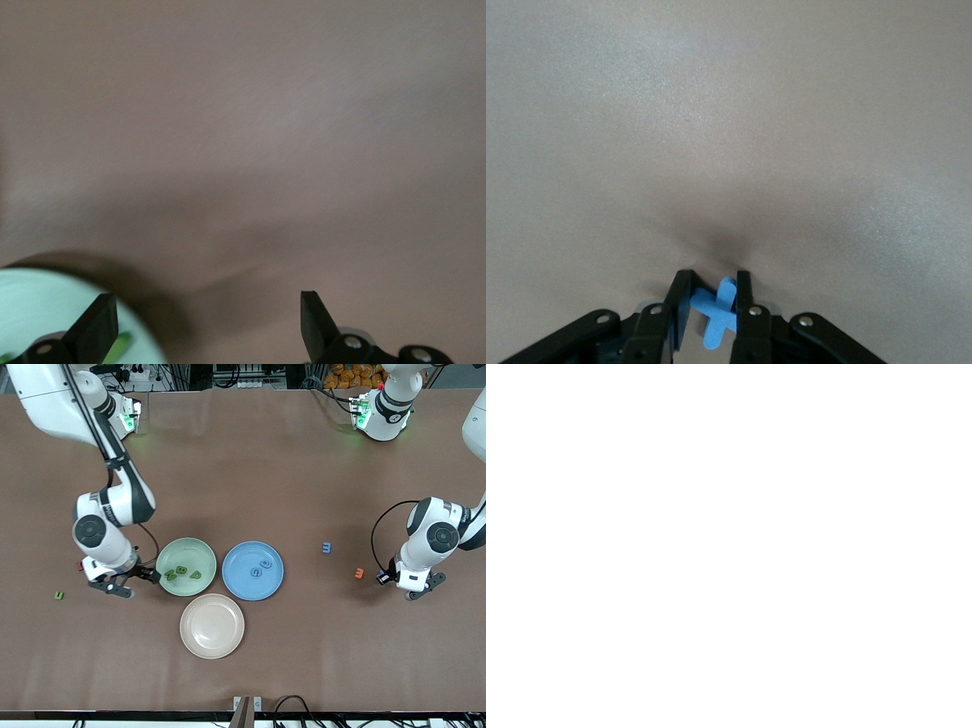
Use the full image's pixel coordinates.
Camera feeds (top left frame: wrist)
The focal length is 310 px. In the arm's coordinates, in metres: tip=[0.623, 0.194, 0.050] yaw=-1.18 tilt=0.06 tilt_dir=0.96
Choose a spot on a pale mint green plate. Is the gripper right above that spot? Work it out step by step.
Pale mint green plate: pixel (27, 311)
Spot straight below the gripper: (216, 262)
Error right in the image ≈ -0.135 m
Error up in the image ≈ -0.033 m
Image right, in the arm's axes = (cos(yaw), sin(yaw)) = (cos(-1.18), sin(-1.18)) = (0.381, -0.925)
Image up, in the arm's axes = (-sin(yaw), cos(yaw)) = (0.925, 0.381)
Move = error right * image right + error up * image up = -0.135 * (0.381, -0.925) + (-0.033) * (0.925, 0.381) = (-0.082, 0.112) m
Goal = tip + move = (0.623, 0.194) + (-0.082, 0.112) = (0.541, 0.306) m
Length of the move = sqrt((-0.082)^2 + 0.112^2) = 0.139 m
Lined up (within 0.02 m)? 0.139 >= 0.02, so no
